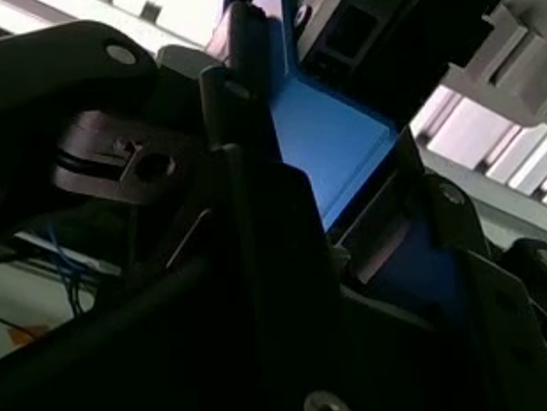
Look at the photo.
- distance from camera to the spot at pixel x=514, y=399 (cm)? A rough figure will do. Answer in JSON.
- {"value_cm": 8}
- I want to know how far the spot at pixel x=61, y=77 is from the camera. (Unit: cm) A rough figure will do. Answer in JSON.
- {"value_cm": 10}
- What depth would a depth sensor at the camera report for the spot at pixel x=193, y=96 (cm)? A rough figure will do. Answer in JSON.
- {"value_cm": 12}
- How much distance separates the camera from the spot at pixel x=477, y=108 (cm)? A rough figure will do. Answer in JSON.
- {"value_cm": 37}
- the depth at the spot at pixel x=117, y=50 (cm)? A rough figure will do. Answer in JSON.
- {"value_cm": 11}
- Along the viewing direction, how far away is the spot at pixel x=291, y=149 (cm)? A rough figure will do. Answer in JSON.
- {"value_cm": 13}
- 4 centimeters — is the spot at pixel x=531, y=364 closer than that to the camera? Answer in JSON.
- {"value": false}
